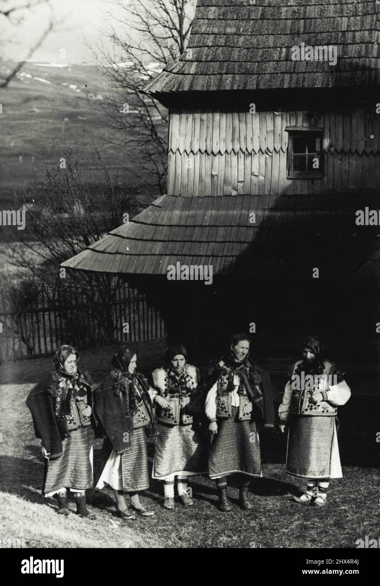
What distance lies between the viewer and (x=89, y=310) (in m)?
17.4

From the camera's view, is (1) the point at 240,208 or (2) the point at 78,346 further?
(2) the point at 78,346

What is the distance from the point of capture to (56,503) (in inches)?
250

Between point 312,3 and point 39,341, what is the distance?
1053cm

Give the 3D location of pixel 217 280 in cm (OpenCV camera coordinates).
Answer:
(38, -18, 877)

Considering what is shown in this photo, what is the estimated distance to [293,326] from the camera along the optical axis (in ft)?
30.1

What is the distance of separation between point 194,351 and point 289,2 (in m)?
5.73

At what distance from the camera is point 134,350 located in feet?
20.0

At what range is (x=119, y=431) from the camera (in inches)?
233

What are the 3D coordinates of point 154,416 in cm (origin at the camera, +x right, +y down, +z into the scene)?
(-35, 121, 618)

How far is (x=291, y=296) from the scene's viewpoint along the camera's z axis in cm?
901

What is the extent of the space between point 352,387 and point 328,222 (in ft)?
7.78

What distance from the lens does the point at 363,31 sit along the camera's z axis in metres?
9.52

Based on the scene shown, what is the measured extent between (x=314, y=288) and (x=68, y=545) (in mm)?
5070

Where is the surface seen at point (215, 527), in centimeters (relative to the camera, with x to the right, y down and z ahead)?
(24, 221, 596)

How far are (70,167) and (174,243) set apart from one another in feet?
32.2

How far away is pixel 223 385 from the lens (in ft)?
20.2

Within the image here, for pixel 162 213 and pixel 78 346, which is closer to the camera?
pixel 162 213

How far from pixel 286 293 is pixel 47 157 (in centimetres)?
1967

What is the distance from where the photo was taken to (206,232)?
8867mm
